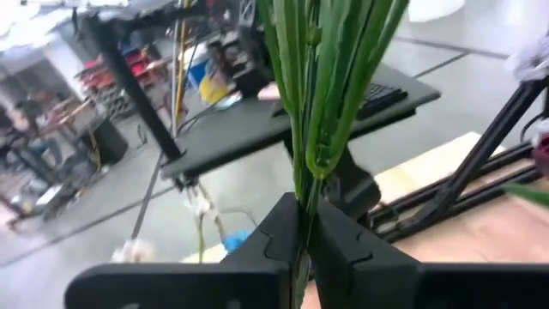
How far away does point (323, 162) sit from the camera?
0.086m

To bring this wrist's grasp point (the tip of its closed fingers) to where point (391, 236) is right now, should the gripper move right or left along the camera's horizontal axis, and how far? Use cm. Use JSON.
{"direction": "right", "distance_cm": 19.5}

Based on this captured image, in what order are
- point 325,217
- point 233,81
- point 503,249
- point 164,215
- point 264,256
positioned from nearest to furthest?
point 264,256 → point 325,217 → point 503,249 → point 233,81 → point 164,215

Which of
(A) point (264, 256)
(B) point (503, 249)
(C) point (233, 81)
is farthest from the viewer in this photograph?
(C) point (233, 81)

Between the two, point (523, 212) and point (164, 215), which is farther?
point (164, 215)

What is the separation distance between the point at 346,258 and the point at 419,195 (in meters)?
0.550

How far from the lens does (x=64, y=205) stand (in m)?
3.424

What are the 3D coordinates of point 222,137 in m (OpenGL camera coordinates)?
(-0.154, 0.054, -0.787)

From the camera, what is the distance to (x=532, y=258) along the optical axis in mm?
407

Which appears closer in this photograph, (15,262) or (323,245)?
(323,245)

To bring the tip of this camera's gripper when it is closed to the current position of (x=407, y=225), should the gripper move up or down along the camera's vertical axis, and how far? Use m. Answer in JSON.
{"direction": "down", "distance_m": 0.104}

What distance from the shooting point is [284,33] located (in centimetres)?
7.7

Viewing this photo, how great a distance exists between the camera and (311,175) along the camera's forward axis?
0.090m

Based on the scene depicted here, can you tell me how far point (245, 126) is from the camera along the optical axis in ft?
2.579

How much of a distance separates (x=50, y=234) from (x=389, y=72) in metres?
3.615

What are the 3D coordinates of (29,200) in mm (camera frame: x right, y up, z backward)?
(-3052, -537, -3392)

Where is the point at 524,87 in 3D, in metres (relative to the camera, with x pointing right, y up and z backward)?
(0.368, 0.102, -0.409)

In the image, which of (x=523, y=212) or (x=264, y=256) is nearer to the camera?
(x=264, y=256)

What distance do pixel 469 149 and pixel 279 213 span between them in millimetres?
680

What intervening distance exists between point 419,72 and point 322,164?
3252mm

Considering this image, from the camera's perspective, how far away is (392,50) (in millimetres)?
3600

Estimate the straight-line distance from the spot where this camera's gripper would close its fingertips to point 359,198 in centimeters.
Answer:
35.1

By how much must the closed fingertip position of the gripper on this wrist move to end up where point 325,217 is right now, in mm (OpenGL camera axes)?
(4, 1, 27)

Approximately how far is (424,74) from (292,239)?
128.34 inches

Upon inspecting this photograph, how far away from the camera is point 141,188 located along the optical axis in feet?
9.966

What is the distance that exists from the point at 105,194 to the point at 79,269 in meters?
1.190

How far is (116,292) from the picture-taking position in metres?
0.036
